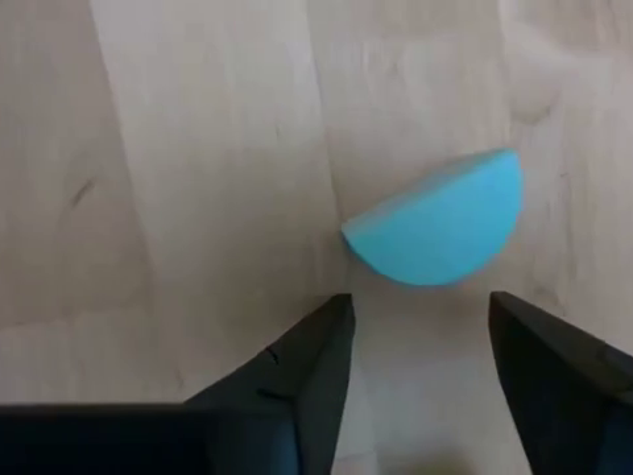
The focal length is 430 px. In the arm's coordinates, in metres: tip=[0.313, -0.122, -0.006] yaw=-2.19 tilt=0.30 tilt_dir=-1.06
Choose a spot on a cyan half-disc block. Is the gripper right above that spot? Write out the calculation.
Cyan half-disc block: at (438, 219)
Spot straight below the gripper: (412, 309)
Error right in the picture ~ 0.002 m
Error up in the picture ~ 0.025 m
Picture right, in the arm's axes = (cos(yaw), sin(yaw)) = (cos(-2.19), sin(-2.19)) = (-0.580, -0.814)
Picture up, in the arm's axes = (-sin(yaw), cos(yaw)) = (0.814, -0.580)
Move = error right * picture right + error up * picture up = 0.002 * (-0.580, -0.814) + 0.025 * (0.814, -0.580) = (0.019, -0.016) m
Target = tip + move = (0.313, -0.122) + (0.019, -0.016) = (0.332, -0.138) m
Length of the move = sqrt(0.019**2 + (-0.016)**2) = 0.025 m
Lined up (within 0.02 m)? 0.025 >= 0.02, so no
